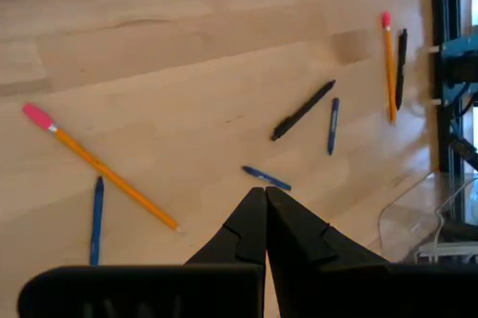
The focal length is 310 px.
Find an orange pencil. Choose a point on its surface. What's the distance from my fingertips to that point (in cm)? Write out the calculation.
Where the fingertips would meet: pixel (261, 203), depth ≈ 11.0 cm
Orange pencil: pixel (36, 114), depth ≈ 26.5 cm
Ahead = object depth - fingertip depth = 26.5 - 11.0 = 15.5 cm
Right of the fingertips ≈ -18.1 cm
Down from the fingertips ≈ -4.9 cm
Straight-line distance = √(ahead² + right² + down²) = √(15.5² + (-18.1)² + (-4.9)²) = 24.3 cm
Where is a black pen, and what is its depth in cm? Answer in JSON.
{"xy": [286, 124], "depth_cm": 42.2}
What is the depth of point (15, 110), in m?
0.259
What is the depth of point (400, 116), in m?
0.587
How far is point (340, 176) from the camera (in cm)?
50.7
